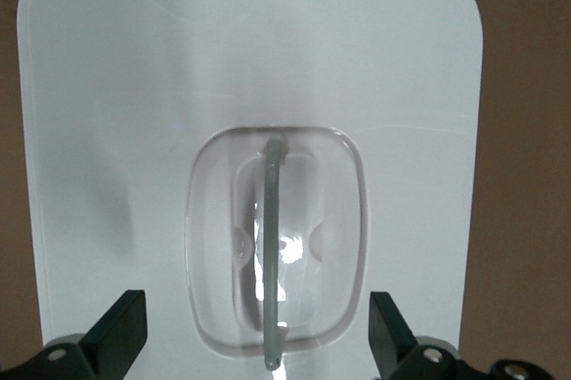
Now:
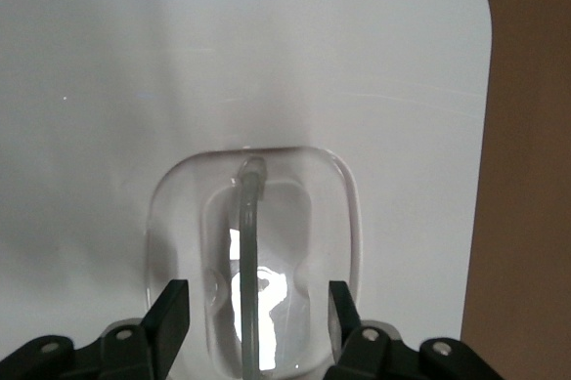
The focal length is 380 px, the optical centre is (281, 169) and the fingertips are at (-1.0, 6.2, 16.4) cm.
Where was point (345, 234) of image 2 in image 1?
[355, 208]
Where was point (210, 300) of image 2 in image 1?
[237, 256]
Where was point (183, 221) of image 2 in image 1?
[217, 185]
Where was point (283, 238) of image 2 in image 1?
[300, 206]
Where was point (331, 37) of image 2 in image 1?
[345, 41]
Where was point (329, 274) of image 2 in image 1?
[340, 243]
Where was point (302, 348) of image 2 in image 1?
[315, 308]
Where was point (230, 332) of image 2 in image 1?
[253, 286]
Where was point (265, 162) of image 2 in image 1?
[287, 139]
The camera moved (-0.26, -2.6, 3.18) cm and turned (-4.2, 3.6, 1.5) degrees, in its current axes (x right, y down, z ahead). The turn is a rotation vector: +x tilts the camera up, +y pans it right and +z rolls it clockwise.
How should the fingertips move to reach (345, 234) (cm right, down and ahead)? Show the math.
In image 1: (355, 208)
Lens distortion: small
With the camera's turn undone = (355, 208) rotated by (4.2, -3.6, -1.5) degrees = (331, 178)
Disparity in y = 178 − 234 = -56 px
Pixels from centre = 178 − 169 = 9 px
Depth = (focal length × move down − pixels from centre × move ahead) / disparity = (380 × (-2.6) − 9 × 3.18) / (-56) = (-988 − 28.62) / (-56) = -1016.62 / (-56) = 18.2 cm
Right of the camera = (x − centre x) × depth / focal length = (345 − 281) × 18.2 / 380 = 3.1 cm
Down from the camera = (y − centre y) × depth / focal length = (234 − 169) × 18.2 / 380 = 3.1 cm
Offset = (right, down, depth) − fingertips = (3.1, 3.1, 18.2) − (-1.0, 6.2, 16.4) = (4.1, -3.1, 1.8) cm
Between the fingers? no
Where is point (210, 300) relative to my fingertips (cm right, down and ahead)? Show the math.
In image 1: (237, 256)
Lens distortion: small
With the camera's turn undone = (237, 256) rotated by (4.2, -3.6, -1.5) degrees = (215, 229)
Disparity in y = 229 − 300 = -71 px
Pixels from centre = 229 − 169 = 60 px
Depth = (focal length × move down − pixels from centre × move ahead) / disparity = (380 × (-2.6) − 60 × 3.18) / (-71) = (-988 − 190.8) / (-71) = -1178.8 / (-71) = 16.6 cm
Right of the camera = (x − centre x) × depth / focal length = (210 − 281) × 16.6 / 380 = -3.1 cm
Down from the camera = (y − centre y) × depth / focal length = (300 − 169) × 16.6 / 380 = 5.7 cm
Offset = (right, down, depth) − fingertips = (-3.1, 5.7, 16.6) − (-1.0, 6.2, 16.4) = (-2.1, -0.5, 0.2) cm
Between the fingers? maybe
